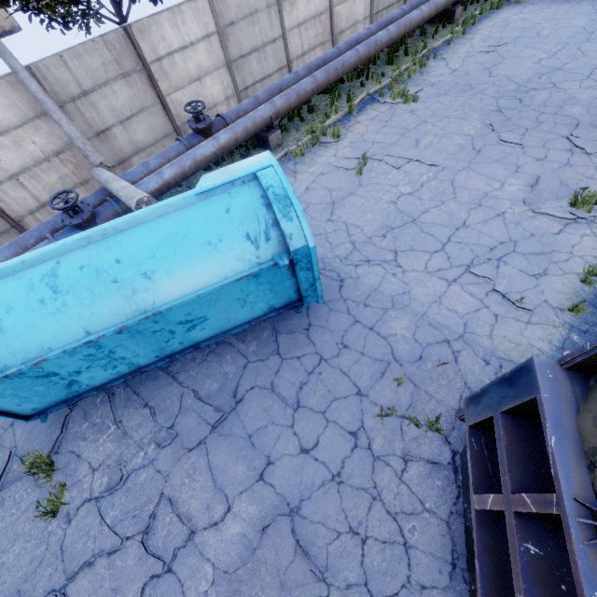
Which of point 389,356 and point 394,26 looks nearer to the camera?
point 389,356

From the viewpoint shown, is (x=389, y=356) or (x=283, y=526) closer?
(x=283, y=526)

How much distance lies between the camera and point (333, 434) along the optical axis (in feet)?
15.5

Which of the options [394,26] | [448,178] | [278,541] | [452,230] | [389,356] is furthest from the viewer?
[394,26]

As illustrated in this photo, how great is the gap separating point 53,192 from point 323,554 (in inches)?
443

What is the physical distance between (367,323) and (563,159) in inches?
269

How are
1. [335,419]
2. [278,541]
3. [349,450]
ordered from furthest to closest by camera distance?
[335,419], [349,450], [278,541]

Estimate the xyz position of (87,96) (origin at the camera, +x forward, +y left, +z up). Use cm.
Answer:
(847, 599, 573)

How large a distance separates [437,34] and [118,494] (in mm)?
20228

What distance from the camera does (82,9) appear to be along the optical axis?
35.5 ft

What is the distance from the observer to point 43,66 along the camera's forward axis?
760 centimetres

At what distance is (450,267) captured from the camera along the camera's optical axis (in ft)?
20.4

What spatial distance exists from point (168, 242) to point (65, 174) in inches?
300

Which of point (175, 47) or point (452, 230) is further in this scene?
point (175, 47)

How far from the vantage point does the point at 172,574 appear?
4070 millimetres

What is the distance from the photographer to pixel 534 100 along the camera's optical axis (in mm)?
9289

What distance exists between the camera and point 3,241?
8.64 meters

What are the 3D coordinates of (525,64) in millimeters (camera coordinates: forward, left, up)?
(10727, -8162, 8397)

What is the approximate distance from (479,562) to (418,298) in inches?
156

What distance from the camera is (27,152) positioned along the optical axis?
8133mm

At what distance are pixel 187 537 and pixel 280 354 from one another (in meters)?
3.01

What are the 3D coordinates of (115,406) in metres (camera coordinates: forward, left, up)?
(5.70, 3.50, -2.06)

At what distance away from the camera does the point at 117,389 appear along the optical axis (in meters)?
5.86
